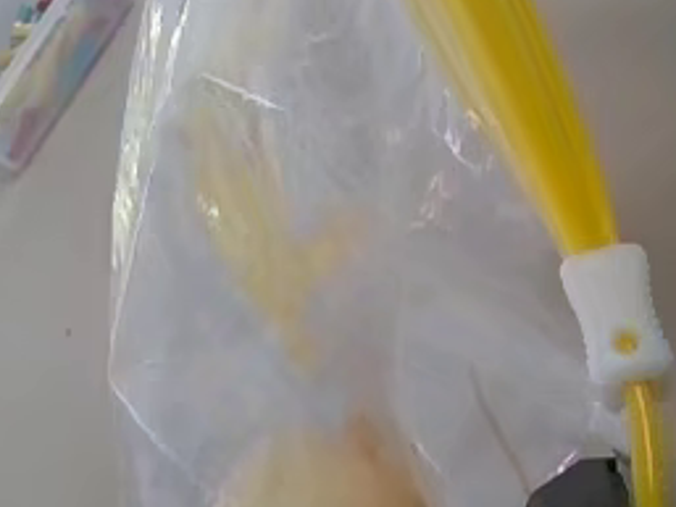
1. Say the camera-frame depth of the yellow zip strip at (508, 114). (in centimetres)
8.8 centimeters
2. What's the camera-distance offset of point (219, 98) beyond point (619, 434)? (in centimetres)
9.2 centimeters
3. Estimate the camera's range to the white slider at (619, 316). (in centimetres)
7.9 centimeters
